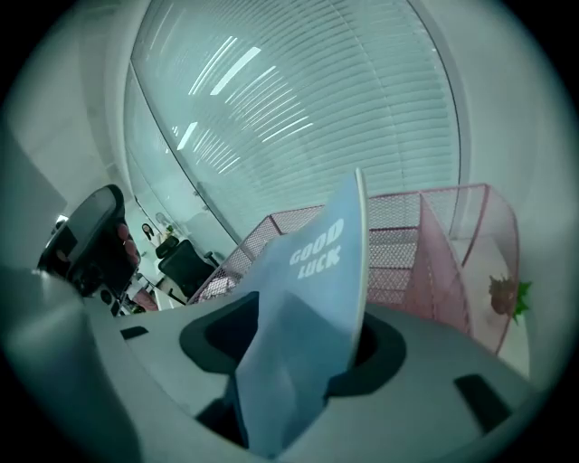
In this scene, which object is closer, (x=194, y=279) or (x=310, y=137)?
(x=310, y=137)

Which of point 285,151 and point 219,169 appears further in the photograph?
point 219,169

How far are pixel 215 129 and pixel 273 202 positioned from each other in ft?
1.197

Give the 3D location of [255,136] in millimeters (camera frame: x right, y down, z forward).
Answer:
(-109, -299, 382)

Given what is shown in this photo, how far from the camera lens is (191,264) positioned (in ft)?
4.210

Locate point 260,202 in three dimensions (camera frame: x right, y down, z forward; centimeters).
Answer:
(-12.7, -11.6, 57.0)

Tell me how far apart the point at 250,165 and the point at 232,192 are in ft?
0.613

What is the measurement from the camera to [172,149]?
1.839 ft

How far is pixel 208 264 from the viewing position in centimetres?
144.9

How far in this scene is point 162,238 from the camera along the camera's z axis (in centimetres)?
154.0

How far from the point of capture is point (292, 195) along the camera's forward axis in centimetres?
47.9

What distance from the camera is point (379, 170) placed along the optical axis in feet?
0.998

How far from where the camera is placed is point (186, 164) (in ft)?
1.968

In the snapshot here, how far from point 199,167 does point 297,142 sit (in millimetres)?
533

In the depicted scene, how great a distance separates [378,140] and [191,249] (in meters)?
1.728

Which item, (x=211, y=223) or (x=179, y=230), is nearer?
(x=211, y=223)

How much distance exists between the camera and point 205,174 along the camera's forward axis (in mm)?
599
